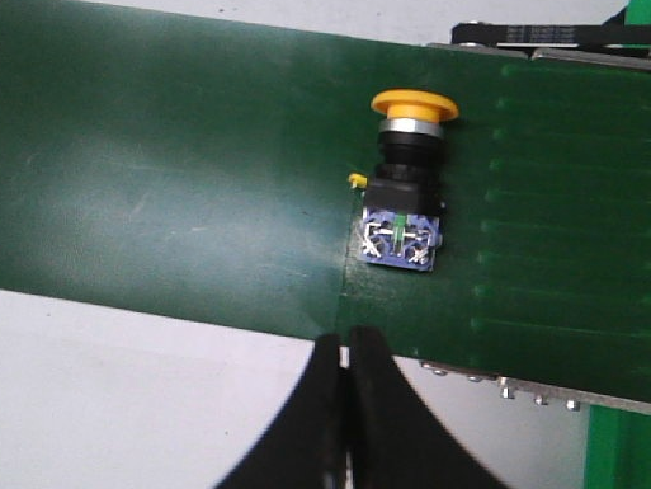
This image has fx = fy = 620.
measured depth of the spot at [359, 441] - 9.3cm.
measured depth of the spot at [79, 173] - 30.2cm.
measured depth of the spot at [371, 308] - 28.4cm.
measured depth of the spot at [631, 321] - 27.3cm.
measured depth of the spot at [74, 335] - 36.0cm.
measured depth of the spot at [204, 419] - 34.7cm.
